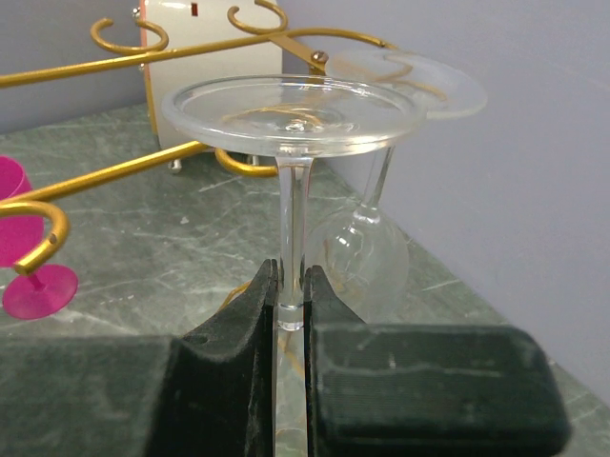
The camera's distance to the spot at [581, 312] comes out to 42.4 cm.
The camera's distance to the spot at [151, 108] comes out to 48.3 cm.
The camera's distance to the spot at [339, 307] comes out to 9.7 cm.
